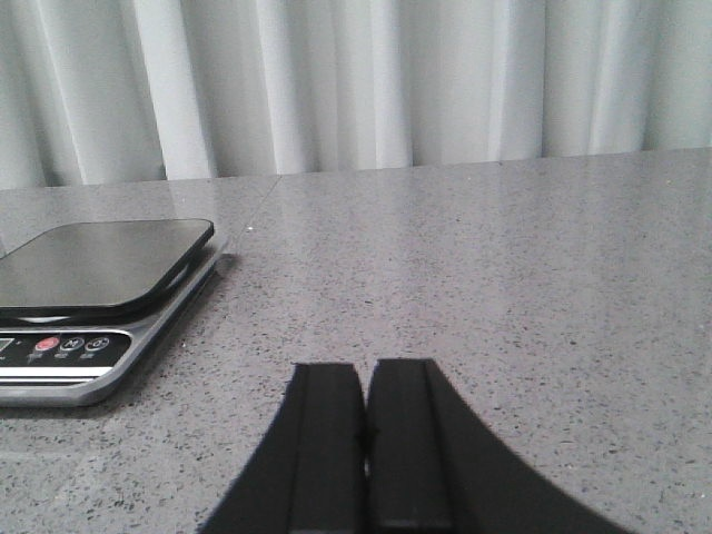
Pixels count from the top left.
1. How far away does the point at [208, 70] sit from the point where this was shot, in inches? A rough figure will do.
27 in
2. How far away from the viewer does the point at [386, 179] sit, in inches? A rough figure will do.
26 in
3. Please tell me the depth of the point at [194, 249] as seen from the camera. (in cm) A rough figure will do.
38 cm
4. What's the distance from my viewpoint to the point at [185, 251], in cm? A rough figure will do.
38 cm
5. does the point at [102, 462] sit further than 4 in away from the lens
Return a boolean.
True
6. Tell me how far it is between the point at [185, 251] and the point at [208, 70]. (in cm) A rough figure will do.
39 cm
